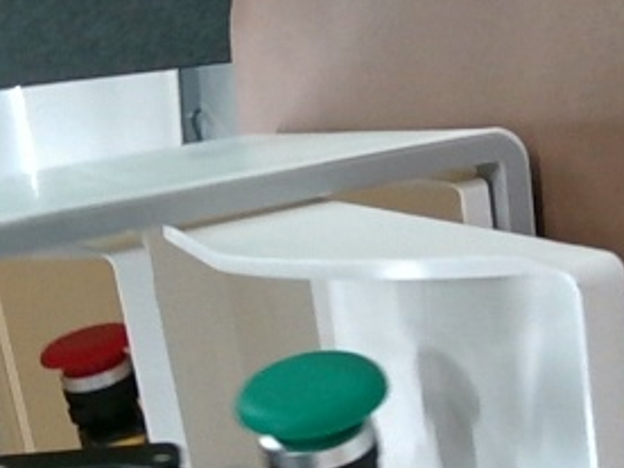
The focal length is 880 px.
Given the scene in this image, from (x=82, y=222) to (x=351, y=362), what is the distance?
0.105 metres

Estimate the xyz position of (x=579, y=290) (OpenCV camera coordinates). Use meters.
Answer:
(0.051, 0.011, 0.166)

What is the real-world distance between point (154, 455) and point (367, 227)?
0.096m

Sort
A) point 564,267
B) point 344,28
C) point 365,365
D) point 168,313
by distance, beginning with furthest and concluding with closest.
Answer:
1. point 344,28
2. point 168,313
3. point 365,365
4. point 564,267

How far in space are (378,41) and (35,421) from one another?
251 mm

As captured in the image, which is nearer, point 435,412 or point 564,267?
point 564,267

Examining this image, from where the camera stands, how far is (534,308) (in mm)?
196

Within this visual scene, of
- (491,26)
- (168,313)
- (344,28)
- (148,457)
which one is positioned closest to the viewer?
(148,457)

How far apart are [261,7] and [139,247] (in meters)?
0.381

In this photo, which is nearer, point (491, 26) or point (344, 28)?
point (491, 26)

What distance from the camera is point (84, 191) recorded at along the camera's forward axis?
0.326m

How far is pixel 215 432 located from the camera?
1.022 feet

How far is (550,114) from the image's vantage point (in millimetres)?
326

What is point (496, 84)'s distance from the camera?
357 mm

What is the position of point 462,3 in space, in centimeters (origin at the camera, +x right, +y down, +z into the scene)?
(6.4, -9.8, 37.2)

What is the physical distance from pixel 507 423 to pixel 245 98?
529 millimetres

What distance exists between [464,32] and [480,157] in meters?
0.074

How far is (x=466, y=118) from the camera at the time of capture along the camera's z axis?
38.6cm

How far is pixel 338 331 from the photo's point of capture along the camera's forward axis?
33.2 centimetres

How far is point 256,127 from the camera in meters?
0.701

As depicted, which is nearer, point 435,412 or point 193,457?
point 435,412

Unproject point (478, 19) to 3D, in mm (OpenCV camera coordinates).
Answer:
(69, -89, 362)

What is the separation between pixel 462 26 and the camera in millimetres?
375
